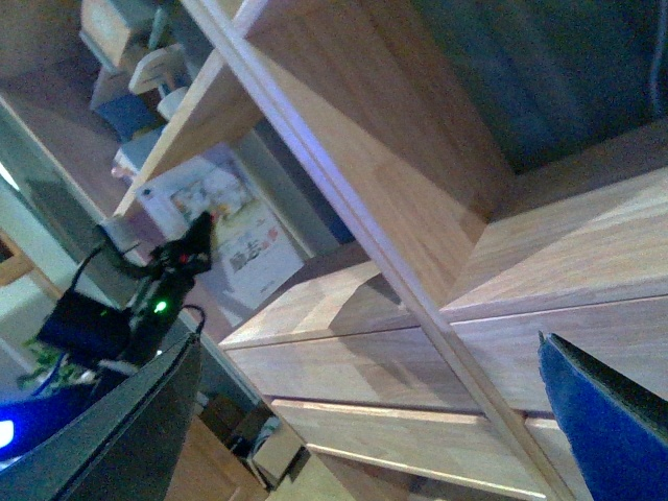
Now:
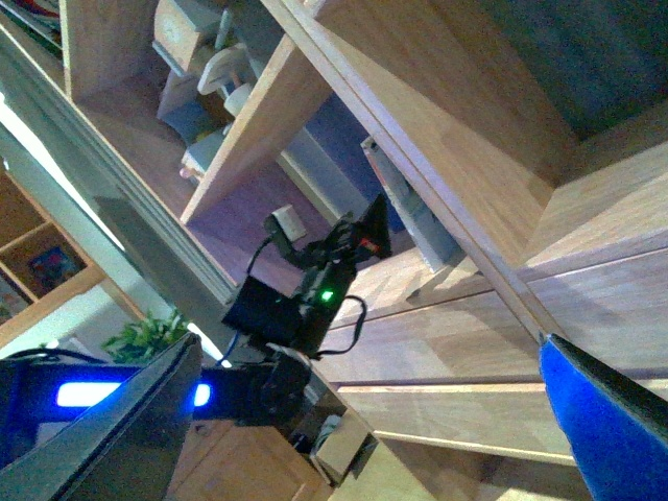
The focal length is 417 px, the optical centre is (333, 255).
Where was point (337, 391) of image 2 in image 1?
[271, 404]
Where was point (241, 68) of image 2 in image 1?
[177, 70]
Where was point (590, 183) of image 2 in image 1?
[518, 224]
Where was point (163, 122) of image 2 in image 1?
[96, 114]
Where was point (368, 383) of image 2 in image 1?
[301, 399]
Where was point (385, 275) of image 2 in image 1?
[323, 292]
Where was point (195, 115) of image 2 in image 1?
[133, 110]
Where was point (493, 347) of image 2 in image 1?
[418, 378]
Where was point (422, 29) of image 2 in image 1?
[363, 55]
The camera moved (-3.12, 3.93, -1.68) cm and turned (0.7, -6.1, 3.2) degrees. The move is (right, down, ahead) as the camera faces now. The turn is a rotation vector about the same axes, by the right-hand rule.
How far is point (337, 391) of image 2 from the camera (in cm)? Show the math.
Same point in image 1: (271, 404)
Lens distortion: small
Corrected for the turn = (271, 404) rotated by (-0.7, 6.1, -3.2) degrees = (324, 410)
Shift in y = 410 - 391 = 19 px
Pixels from centre = 410 - 255 = 155 px
Depth = (focal length · move down - pixels from centre · move ahead) / shift = (417 · 3.93 - 155 · (-1.68)) / 19 = (1638.81 - (-260.4)) / 19 = 1899.21 / 19 = 100.0 cm
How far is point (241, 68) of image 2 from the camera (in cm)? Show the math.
Same point in image 1: (177, 70)
Lens distortion: small
Corrected for the turn = (177, 70) rotated by (-0.7, 6.1, -3.2) degrees = (217, 90)
Shift in x = 217 - 241 = -24 px
Pixels from centre = 217 - 333 = -116 px
Depth = (focal length · move right - pixels from centre · move ahead) / shift = (417 · (-3.12) - (-116) · (-1.68)) / (-24) = (-1301.04 - 194.88) / (-24) = -1495.92 / (-24) = 62.3 cm
